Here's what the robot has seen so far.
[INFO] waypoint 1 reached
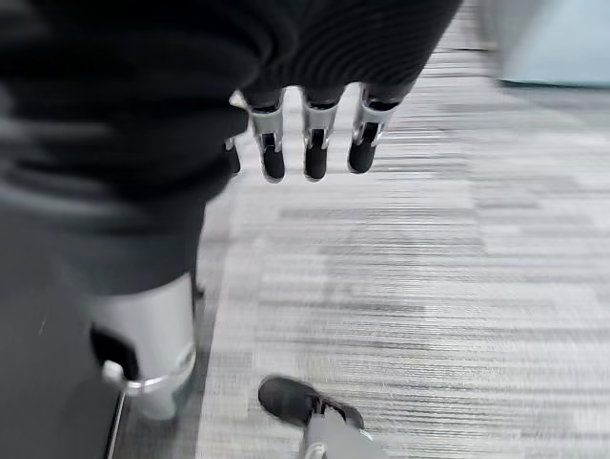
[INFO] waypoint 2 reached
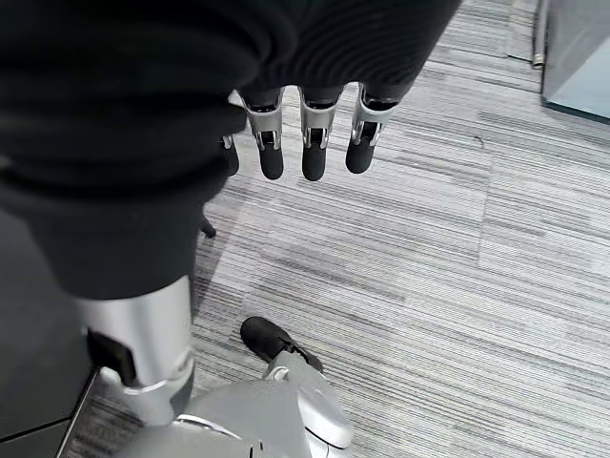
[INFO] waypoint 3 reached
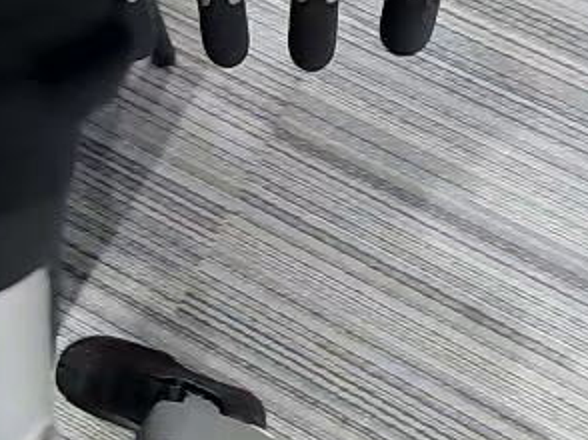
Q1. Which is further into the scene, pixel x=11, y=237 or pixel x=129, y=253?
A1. Pixel x=129, y=253.

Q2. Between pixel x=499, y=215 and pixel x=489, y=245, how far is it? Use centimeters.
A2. 2.8 centimetres.

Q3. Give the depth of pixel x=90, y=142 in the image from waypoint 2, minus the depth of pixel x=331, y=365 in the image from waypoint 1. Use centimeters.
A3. -49.6 centimetres.

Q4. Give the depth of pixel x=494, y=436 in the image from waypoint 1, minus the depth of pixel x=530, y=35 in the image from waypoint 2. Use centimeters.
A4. -33.1 centimetres.

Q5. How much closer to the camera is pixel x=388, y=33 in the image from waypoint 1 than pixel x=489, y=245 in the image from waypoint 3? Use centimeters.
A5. 49.5 centimetres.

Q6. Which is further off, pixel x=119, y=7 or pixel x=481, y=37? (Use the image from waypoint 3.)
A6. Pixel x=481, y=37.

